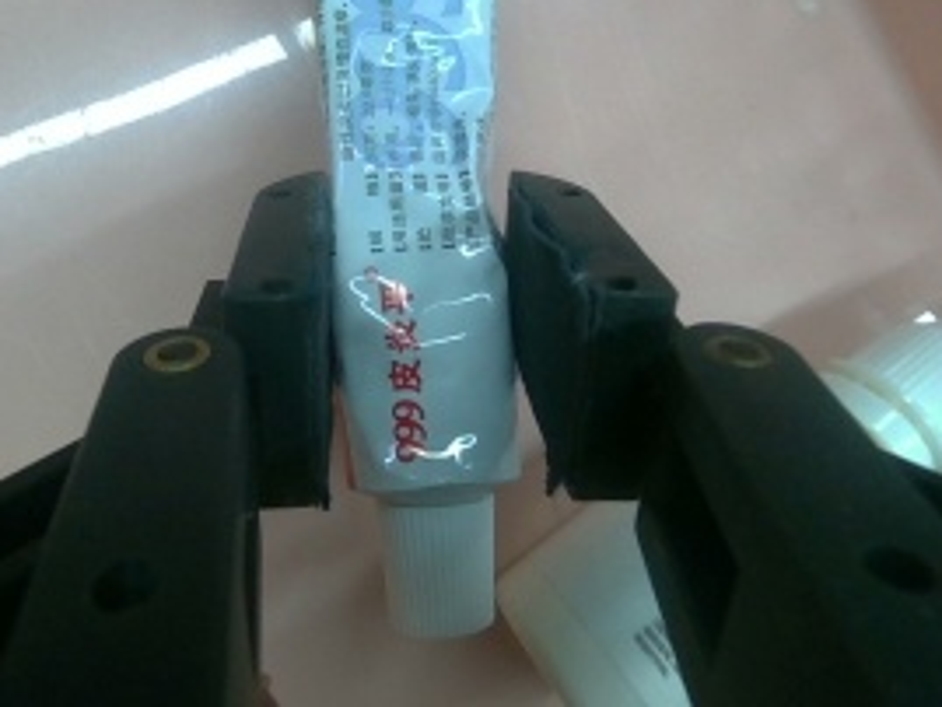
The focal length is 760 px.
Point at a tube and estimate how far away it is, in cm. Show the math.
Location: (414, 218)
Edges: (337, 253), (494, 248)
Apparent size = √((494 - 337)² + (253 - 248)²) = 157 px
True size ≈ 1.9 cm
Distance = focal length · true size / apparent size = 760 · 1.9 / 157 = 9.2 cm
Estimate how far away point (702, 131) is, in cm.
12.9
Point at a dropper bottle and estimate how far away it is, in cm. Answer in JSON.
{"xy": [915, 369], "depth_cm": 10.8}
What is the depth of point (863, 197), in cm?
12.9
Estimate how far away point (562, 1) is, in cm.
12.9
